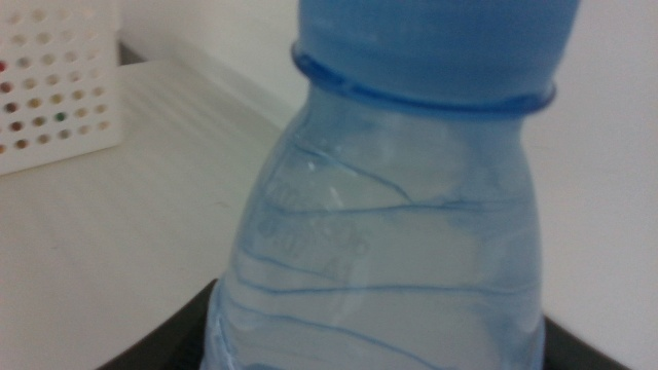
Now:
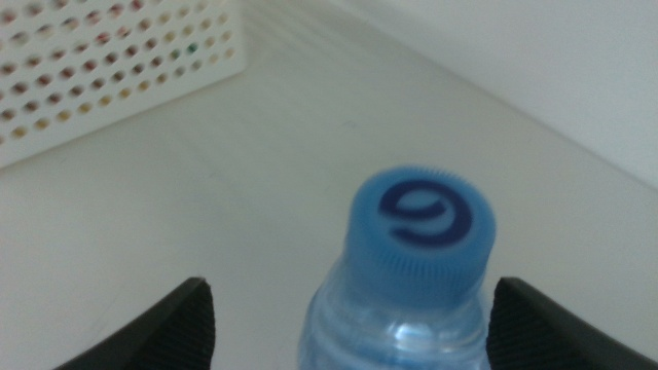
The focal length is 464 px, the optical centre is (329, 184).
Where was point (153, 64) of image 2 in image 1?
[13, 128]
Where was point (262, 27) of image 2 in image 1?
[152, 107]
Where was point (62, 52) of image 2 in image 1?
out of view
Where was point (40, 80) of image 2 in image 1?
out of view
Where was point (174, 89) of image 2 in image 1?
[35, 156]
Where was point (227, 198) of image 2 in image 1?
[65, 271]
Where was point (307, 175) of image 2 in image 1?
[161, 251]
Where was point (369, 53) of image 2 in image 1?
[252, 141]
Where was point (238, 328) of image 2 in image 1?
out of view
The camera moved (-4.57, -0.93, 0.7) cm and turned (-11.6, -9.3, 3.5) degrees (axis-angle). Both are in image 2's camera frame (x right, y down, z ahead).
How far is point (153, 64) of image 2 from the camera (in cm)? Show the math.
In image 1: (13, 128)
Lens distortion: small
Without the rotation = (13, 128) rotated by (11.6, 9.3, -3.5) degrees = (98, 55)
Disparity in x = 98 - 153 = -55 px
Pixels from centre = 98 - 329 = -231 px
Depth = (focal length * move right - pixels from centre * move ahead) / disparity = (464 * (-4.57) - (-231) * 0.7) / (-55) = (-2120.48 - (-161.7)) / (-55) = -1958.78 / (-55) = 35.6 cm
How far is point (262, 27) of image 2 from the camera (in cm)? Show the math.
In image 1: (152, 107)
Lens distortion: small
Without the rotation = (152, 107) rotated by (11.6, 9.3, -3.5) degrees = (220, 21)
Disparity in x = 220 - 262 = -42 px
Pixels from centre = 220 - 329 = -109 px
Depth = (focal length * move right - pixels from centre * move ahead) / disparity = (464 * (-4.57) - (-109) * 0.7) / (-42) = (-2120.48 - (-76.3)) / (-42) = -2044.18 / (-42) = 48.7 cm
